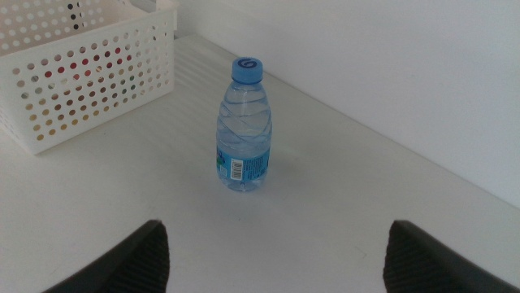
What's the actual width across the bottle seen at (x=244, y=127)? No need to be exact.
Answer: I'd put it at 6 cm.
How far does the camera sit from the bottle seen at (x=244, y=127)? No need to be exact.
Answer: 40 cm or so.
